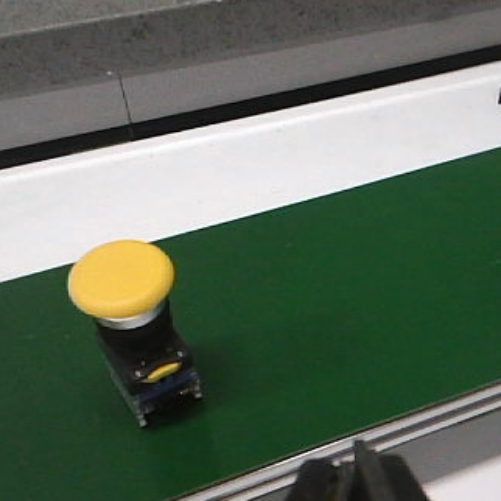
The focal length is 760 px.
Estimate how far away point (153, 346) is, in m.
0.295
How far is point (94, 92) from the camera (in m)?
0.525
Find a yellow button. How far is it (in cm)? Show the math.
Position in the image: (120, 280)
Opposite edges: (69, 279), (173, 279)
Size in the image = 173 - 69 = 104 px
Physical size: about 3.7 cm
Depth = focal length * physical size / size in the image = 760 * 3.7 / 104 = 27.0 cm
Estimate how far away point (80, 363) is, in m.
0.348
